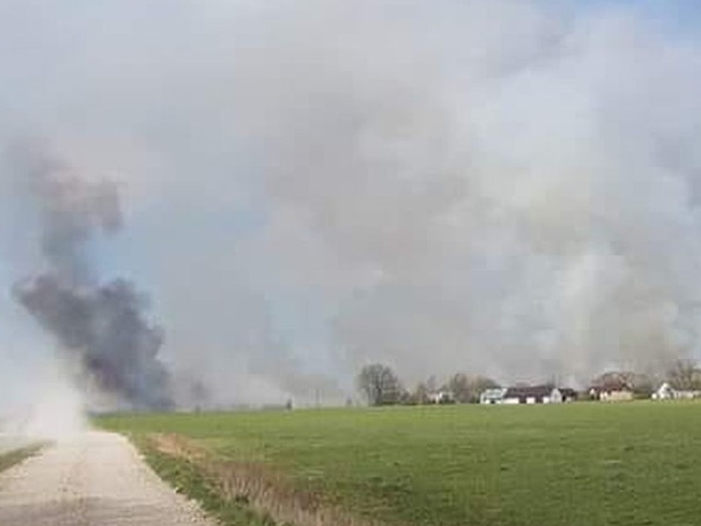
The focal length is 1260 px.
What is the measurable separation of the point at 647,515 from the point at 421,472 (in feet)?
54.8

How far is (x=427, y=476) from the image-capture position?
164ft

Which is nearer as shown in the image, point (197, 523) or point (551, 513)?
point (197, 523)

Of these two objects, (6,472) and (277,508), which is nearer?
(277,508)

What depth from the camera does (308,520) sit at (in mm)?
22742

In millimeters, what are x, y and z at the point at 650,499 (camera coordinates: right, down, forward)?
(9499, 7495, 40257)

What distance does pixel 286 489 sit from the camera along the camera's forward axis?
34696 millimetres

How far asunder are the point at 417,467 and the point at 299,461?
23.5 ft

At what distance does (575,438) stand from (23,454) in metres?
33.0

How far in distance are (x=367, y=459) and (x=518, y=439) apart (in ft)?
57.8

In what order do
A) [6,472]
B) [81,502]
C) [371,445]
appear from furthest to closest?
[371,445] → [6,472] → [81,502]

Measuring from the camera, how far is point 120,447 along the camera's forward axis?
214 ft

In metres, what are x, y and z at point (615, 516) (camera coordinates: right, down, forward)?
(7.52, 7.19, 35.97)

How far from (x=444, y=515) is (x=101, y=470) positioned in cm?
1352

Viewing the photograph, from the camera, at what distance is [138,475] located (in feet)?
132

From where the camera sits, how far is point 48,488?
3485cm

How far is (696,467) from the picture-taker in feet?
168

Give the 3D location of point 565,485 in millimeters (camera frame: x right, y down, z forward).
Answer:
(7637, 7910, 45010)

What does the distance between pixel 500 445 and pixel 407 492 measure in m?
28.5

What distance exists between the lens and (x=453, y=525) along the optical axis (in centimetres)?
3375

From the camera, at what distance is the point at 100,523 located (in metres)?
24.5

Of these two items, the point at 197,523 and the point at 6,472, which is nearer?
the point at 197,523

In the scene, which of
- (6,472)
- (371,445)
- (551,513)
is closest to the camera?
(551,513)
